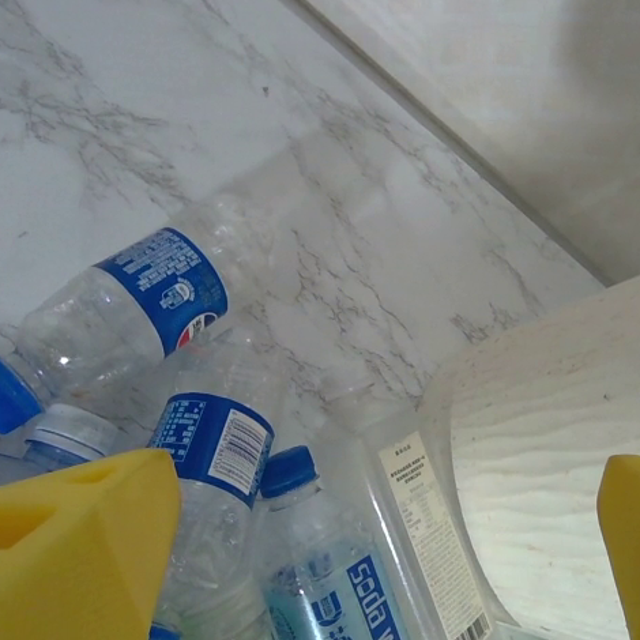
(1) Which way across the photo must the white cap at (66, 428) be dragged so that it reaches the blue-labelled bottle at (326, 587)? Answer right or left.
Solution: Right
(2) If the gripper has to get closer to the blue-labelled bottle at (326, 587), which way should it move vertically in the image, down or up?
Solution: Down
